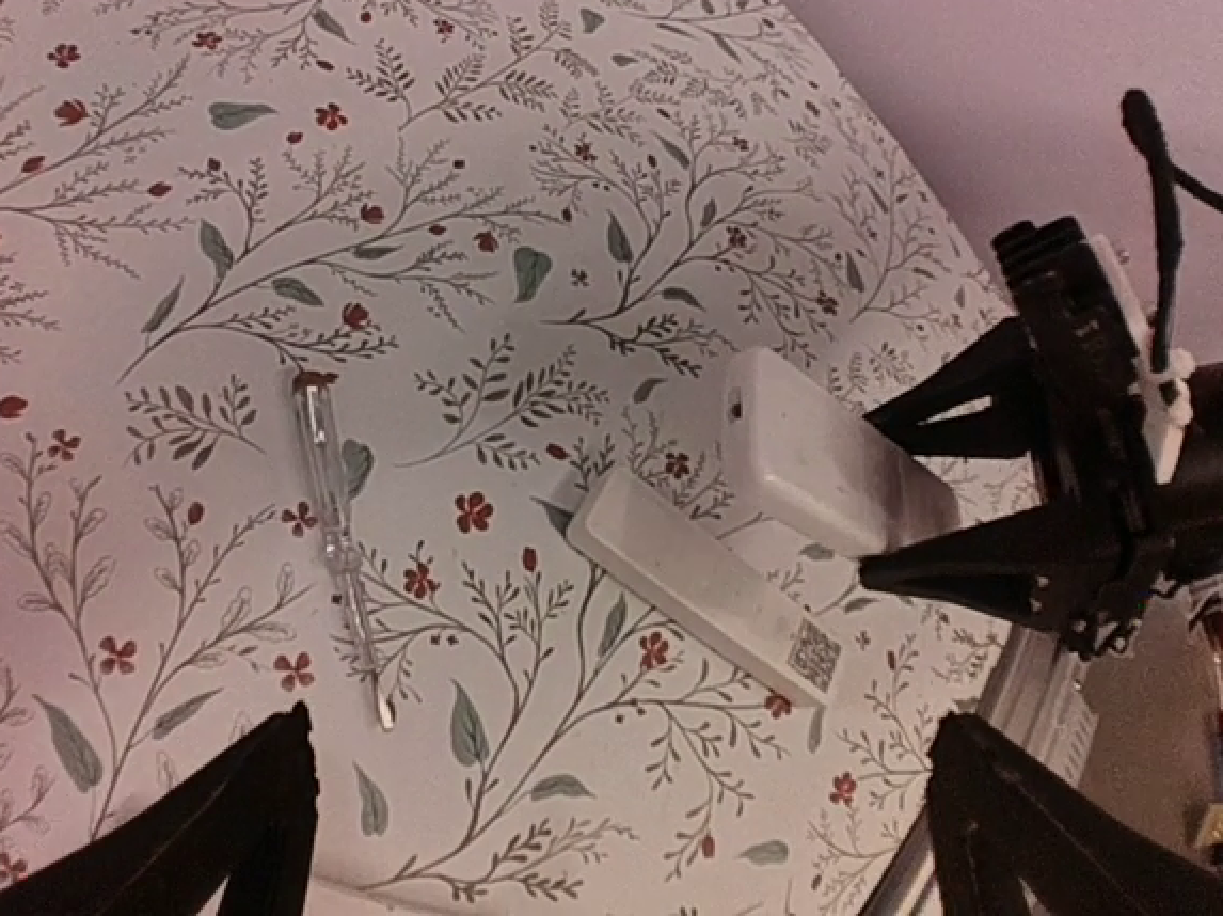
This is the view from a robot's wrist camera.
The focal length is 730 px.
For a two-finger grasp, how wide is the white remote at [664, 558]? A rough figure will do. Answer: 4 cm
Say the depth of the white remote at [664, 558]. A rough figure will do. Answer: 29 cm
